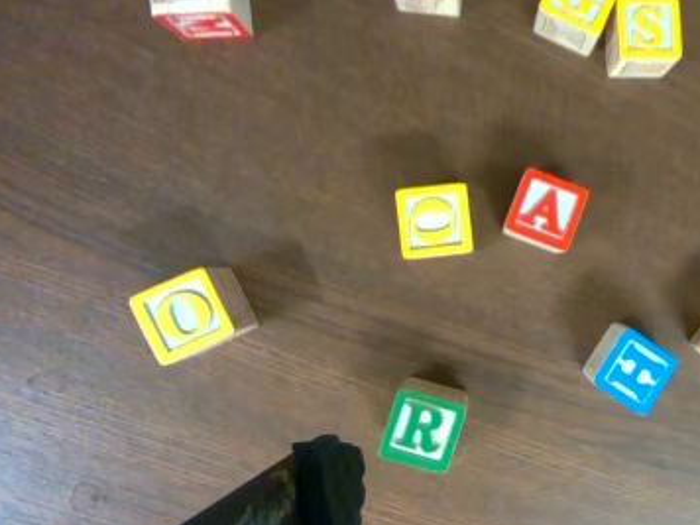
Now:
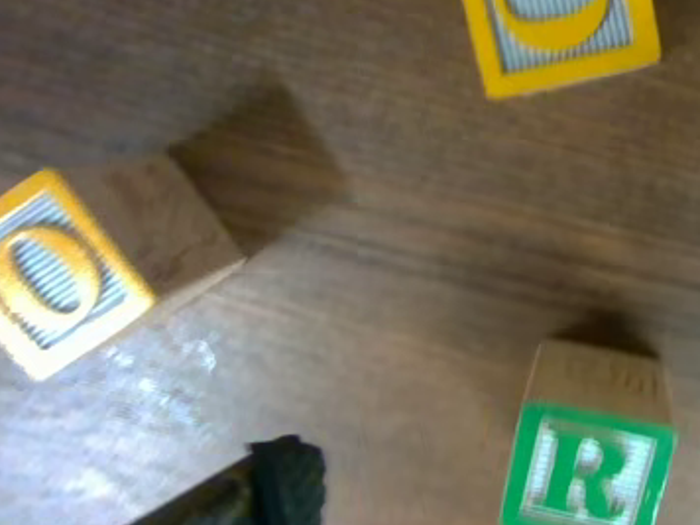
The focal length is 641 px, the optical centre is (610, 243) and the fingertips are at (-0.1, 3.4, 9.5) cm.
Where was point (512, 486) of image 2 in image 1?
[386, 434]
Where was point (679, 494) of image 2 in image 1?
[471, 468]
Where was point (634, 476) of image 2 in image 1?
[444, 430]
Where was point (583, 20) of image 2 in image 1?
[444, 233]
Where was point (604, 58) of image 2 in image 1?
[451, 247]
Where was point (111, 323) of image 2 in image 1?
[208, 340]
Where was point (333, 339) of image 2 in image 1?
[296, 370]
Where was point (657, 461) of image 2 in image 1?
[455, 422]
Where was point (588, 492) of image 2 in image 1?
[423, 437]
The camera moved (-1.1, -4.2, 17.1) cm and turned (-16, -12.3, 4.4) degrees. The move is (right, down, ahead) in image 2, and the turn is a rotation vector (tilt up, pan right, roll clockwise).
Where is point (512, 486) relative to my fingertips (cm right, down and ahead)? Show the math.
Match in image 1: (386, 434)
Lens distortion: small
With the camera's turn undone = (386, 434) rotated by (16, 12.3, -4.4) degrees = (546, 255)
Shift in y = 255 - 486 = -231 px
Pixels from centre = 255 - 243 = 12 px
Depth = (focal length * move down - pixels from centre * move ahead) / shift = (641 * (-4.2) - 12 * 17.1) / (-231) = (-2692.2 - 205.2) / (-231) = -2897.4 / (-231) = 12.5 cm
Right of the camera = (x - centre x) * depth / focal length = (512 - 610) * 12.5 / 641 = -1.9 cm
Down from the camera = (y - centre y) * depth / focal length = (486 - 243) * 12.5 / 641 = 4.7 cm
From the fingertips = (right, down, depth) - fingertips = (-1.9, 4.7, 12.5) - (-0.1, 3.4, 9.5) = (-1.8, 1.3, 3.0) cm
Between the fingers? no
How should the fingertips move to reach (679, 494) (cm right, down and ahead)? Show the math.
Match in image 1: (471, 468)
Lens distortion: small
With the camera's turn undone = (471, 468) rotated by (16, 12.3, -4.4) degrees = (625, 282)
Shift in y = 282 - 494 = -212 px
Pixels from centre = 282 - 243 = 39 px
Depth = (focal length * move down - pixels from centre * move ahead) / shift = (641 * (-4.2) - 39 * 17.1) / (-212) = (-2692.2 - 666.9) / (-212) = -3359.1 / (-212) = 15.8 cm
Right of the camera = (x - centre x) * depth / focal length = (679 - 610) * 15.8 / 641 = 1.7 cm
Down from the camera = (y - centre y) * depth / focal length = (494 - 243) * 15.8 / 641 = 6.2 cm
From the fingertips = (right, down, depth) - fingertips = (1.7, 6.2, 15.8) - (-0.1, 3.4, 9.5) = (1.8, 2.8, 6.3) cm
Between the fingers? no
